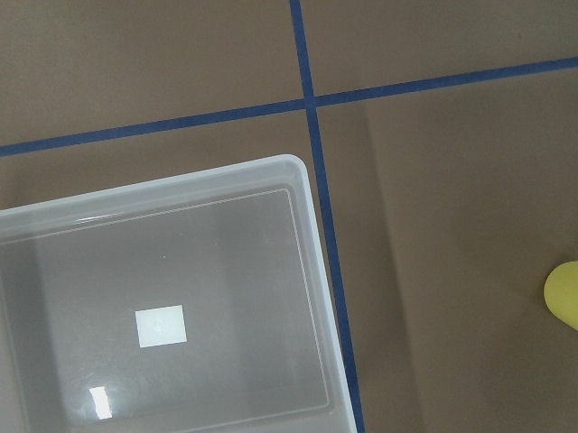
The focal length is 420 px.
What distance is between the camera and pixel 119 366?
40.0cm

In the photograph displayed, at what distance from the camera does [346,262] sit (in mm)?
398

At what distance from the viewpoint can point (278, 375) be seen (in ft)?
1.307

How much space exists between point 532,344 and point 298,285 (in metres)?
0.228

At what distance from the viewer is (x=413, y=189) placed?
0.397m

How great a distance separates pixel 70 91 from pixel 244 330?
0.927ft

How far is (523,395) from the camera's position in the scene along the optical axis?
1.298 feet

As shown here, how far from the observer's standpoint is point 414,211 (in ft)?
1.302

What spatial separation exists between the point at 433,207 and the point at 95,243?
0.323m

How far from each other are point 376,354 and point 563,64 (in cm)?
32.7

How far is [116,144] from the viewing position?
401mm

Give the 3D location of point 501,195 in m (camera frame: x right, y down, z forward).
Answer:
(0.200, -0.022, 0.396)

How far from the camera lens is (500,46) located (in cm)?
39.5

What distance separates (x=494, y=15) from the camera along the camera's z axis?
1.297 feet

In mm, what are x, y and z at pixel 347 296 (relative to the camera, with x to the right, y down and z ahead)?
(55, 73, 398)

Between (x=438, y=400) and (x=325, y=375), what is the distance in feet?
0.359

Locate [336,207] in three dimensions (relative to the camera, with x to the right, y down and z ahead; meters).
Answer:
(0.044, -0.010, 0.398)

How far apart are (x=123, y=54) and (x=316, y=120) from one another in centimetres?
19.5
